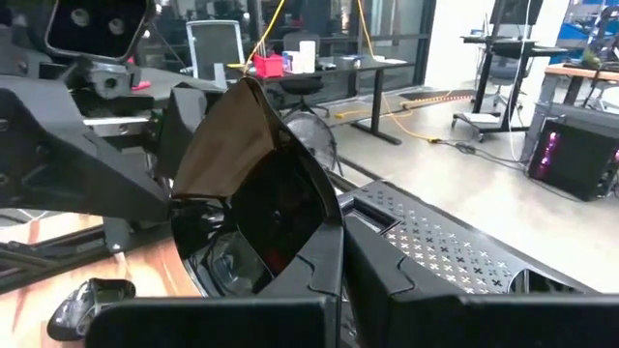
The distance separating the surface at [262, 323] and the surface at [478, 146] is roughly 12 ft.
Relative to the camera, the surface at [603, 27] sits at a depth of 10 ft.
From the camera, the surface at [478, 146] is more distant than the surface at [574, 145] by 3 ft.
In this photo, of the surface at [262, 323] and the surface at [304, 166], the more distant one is the surface at [304, 166].
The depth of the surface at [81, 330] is 1 ft.
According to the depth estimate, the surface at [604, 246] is 6 ft from the camera.
